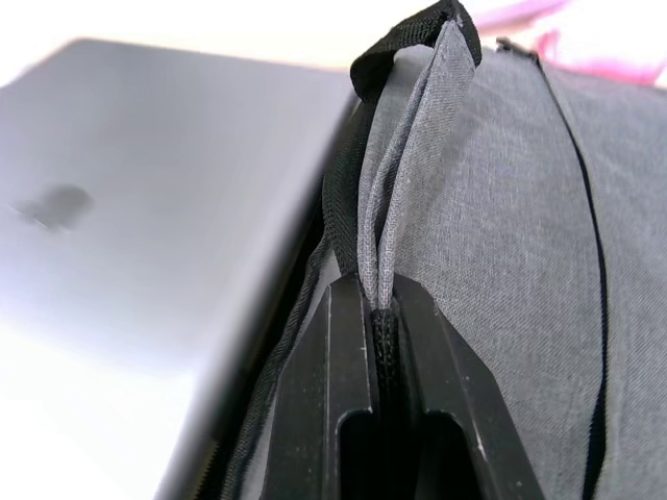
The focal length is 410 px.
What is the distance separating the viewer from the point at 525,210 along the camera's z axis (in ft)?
0.424

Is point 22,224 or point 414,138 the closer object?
point 414,138

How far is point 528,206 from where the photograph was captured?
131 mm

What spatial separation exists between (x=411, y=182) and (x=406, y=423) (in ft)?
0.188

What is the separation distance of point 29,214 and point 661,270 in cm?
27.0

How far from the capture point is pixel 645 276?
4.76 inches

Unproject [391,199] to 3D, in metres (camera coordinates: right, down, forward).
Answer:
(0.014, -0.012, 0.095)

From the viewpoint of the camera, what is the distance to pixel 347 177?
0.359 ft

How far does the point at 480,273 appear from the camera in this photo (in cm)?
11.1

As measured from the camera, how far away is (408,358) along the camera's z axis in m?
0.068

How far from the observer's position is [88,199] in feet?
0.691

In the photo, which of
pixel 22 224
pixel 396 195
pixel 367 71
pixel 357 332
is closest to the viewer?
pixel 357 332

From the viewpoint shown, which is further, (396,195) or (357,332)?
(396,195)

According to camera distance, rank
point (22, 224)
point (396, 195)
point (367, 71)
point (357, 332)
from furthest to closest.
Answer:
1. point (22, 224)
2. point (367, 71)
3. point (396, 195)
4. point (357, 332)

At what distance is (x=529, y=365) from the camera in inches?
3.96

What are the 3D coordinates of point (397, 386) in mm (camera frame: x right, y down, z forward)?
(11, 23, 69)

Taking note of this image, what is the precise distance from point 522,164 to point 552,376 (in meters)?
0.078

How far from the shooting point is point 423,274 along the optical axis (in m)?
0.107

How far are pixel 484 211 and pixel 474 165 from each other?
0.079 ft

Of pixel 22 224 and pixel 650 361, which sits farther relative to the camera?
pixel 22 224

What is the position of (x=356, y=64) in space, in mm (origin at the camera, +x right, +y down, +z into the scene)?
(9, -69, 149)

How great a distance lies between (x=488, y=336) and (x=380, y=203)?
0.043 metres
